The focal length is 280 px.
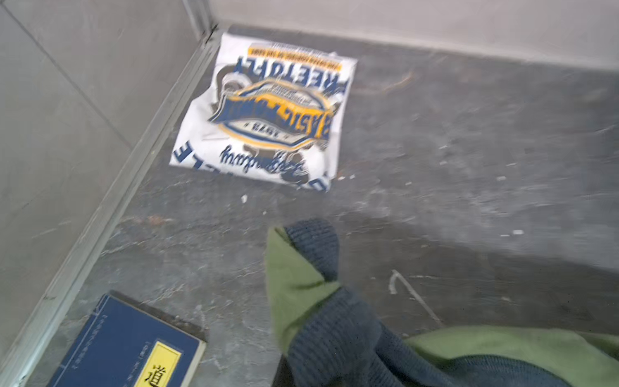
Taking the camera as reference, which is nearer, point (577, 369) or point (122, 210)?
point (577, 369)

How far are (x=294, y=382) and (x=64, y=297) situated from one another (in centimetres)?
38.9

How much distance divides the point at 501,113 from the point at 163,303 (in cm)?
54.3

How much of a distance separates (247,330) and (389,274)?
170 millimetres

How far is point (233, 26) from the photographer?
56.3cm

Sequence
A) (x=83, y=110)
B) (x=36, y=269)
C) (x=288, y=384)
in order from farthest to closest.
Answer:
(x=83, y=110), (x=36, y=269), (x=288, y=384)

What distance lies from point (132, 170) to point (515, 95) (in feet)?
2.024

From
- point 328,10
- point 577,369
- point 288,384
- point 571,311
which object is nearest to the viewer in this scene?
point 288,384

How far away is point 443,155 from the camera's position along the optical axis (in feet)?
1.331

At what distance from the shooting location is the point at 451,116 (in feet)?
1.454

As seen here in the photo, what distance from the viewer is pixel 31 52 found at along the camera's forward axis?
0.305 metres

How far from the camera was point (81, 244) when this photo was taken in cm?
36.0

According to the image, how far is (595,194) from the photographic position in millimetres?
371

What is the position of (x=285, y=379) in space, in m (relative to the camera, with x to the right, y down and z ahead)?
(-0.006, 0.045, 0.071)

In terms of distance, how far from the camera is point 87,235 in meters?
0.365

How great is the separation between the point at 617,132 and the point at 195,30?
73.7cm

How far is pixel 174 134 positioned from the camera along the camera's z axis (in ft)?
1.428

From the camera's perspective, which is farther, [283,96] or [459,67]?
[459,67]

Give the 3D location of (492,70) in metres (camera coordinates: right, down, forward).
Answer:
(0.322, -0.202, 0.495)

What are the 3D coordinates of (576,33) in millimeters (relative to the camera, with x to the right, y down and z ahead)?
(420, -234, 442)

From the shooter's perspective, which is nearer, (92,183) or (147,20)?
(92,183)

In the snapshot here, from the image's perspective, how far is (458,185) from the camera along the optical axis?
15.01 inches

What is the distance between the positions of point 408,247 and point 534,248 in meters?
0.152
